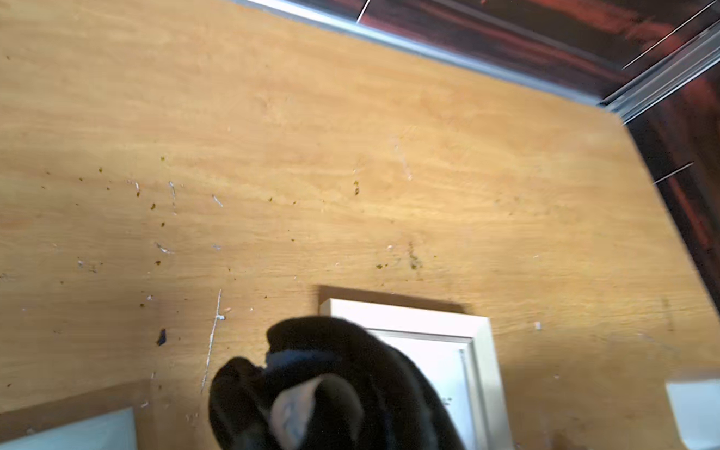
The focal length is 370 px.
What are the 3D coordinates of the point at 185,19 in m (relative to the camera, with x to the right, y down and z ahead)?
(-0.153, -0.167, 0.316)

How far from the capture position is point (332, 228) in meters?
0.294

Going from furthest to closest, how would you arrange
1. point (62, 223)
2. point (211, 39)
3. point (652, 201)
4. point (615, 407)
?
point (652, 201), point (615, 407), point (211, 39), point (62, 223)

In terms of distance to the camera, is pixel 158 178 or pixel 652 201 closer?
pixel 158 178

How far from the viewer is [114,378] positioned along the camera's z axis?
182 millimetres

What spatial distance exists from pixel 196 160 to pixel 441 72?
1.081 feet

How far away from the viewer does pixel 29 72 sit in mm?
231

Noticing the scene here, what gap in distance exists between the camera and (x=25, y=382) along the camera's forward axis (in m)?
0.164

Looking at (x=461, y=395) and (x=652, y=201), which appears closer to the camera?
(x=461, y=395)

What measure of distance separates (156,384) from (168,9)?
290 millimetres

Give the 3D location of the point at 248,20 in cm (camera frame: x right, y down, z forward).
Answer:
(-10.8, -18.1, 35.3)

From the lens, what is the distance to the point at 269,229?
0.873ft

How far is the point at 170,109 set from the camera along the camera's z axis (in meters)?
0.270

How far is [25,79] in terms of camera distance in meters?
0.228

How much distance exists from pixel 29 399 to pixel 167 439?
7.1 cm

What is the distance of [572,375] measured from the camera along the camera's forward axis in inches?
14.04

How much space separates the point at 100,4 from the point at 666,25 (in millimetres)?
677

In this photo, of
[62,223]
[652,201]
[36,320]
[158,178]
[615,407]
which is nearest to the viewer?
[36,320]

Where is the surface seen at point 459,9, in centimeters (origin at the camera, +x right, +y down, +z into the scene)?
(10.9, -22.8, 45.0)

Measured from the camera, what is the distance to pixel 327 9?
40.4 centimetres

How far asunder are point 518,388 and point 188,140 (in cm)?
32.8

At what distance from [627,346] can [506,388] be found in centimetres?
19.5

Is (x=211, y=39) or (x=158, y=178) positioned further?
(x=211, y=39)
